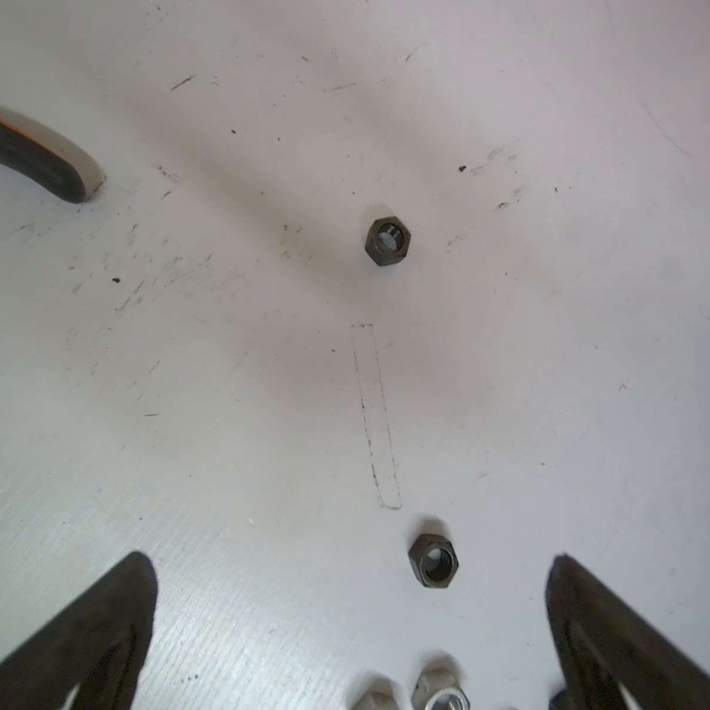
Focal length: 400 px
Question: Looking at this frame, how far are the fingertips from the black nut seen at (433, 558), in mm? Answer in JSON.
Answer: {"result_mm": 121}

